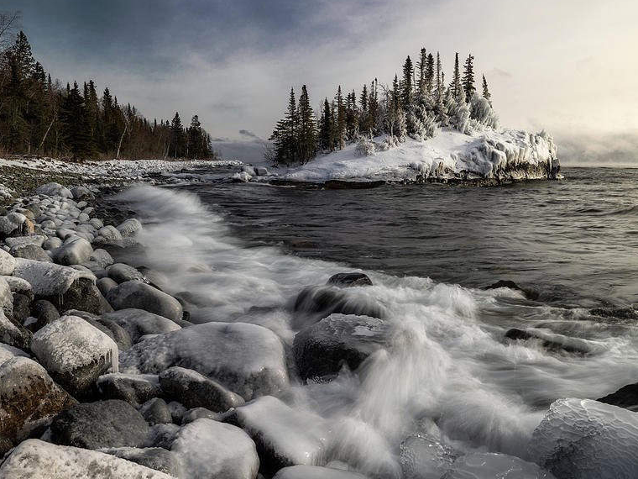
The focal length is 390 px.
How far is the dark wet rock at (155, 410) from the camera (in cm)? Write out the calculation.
Edges: (138, 410), (170, 410)
True span: about 19.6 cm
Span in pixels = 170 - 138 = 32 px
Depth = focal length * true span / span in pixels = 390 * 19.6 / 32 = 238.9 cm
